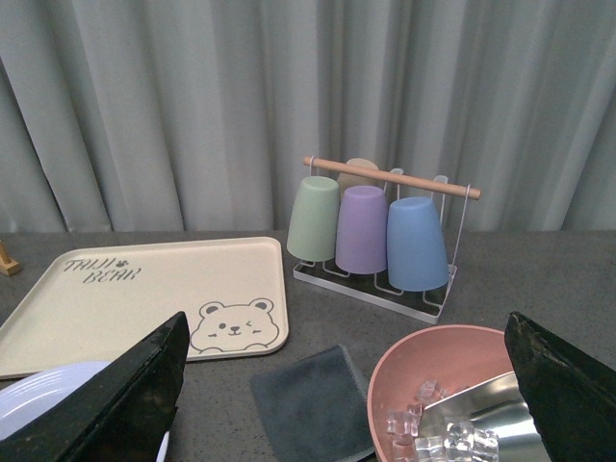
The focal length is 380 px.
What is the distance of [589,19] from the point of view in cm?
58.5

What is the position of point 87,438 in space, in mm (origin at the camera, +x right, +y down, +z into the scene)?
(-36, 33, 62)

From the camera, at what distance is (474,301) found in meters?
0.568

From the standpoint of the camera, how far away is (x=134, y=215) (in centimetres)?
72.6

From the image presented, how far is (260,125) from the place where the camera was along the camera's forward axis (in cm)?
66.0

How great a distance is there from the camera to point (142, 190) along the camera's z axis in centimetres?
69.6

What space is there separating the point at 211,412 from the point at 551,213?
2.287 ft

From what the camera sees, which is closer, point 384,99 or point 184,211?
point 384,99

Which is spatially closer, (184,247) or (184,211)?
(184,247)

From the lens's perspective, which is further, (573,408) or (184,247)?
(184,247)

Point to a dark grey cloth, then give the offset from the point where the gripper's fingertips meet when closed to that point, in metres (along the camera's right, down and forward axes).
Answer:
(314,403), offset (-0.002, 0.158, 0.309)

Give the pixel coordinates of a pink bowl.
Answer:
[451,385]

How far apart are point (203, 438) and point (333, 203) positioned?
319mm

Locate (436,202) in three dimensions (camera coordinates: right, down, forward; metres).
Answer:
(0.204, -0.053, 0.614)

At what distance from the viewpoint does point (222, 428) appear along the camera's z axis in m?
0.394

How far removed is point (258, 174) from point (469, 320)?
0.423m

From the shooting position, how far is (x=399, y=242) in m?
0.483

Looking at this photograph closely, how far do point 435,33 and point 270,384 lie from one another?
0.571 m

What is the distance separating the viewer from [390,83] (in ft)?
2.075
